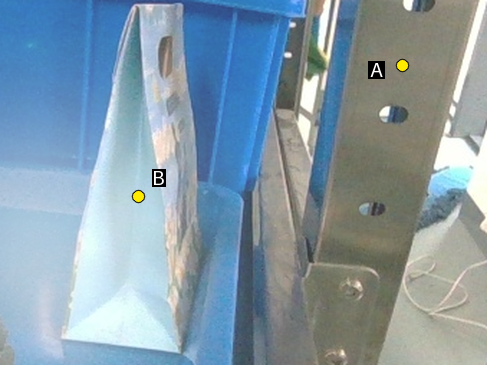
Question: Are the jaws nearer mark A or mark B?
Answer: Looks like mark B.

